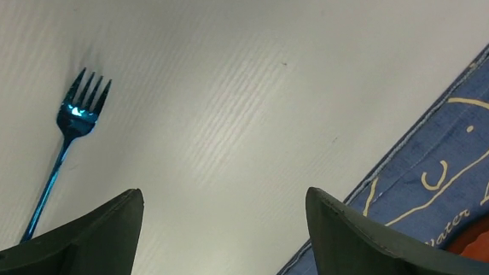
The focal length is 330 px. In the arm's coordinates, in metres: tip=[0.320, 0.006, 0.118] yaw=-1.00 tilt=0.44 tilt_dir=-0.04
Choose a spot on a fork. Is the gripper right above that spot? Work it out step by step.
Fork: pixel (77, 115)
Going straight down, the gripper lands at: (186, 111)
Error right in the image ≈ -0.072 m
Error up in the image ≈ 0.006 m
Image right, in the arm's axes = (cos(yaw), sin(yaw)) = (cos(-1.00), sin(-1.00)) = (0.540, -0.841)
Image up, in the arm's axes = (-sin(yaw), cos(yaw)) = (0.841, 0.540)
Move = error right × image right + error up × image up = -0.072 × (0.540, -0.841) + 0.006 × (0.841, 0.540) = (-0.034, 0.064) m
New position = tip + move = (0.320, 0.006) + (-0.034, 0.064) = (0.286, 0.070) m
Length of the move = √((-0.034)² + 0.064²) = 0.072 m
Lined up (within 0.02 m)? 0.072 ≥ 0.02, so no
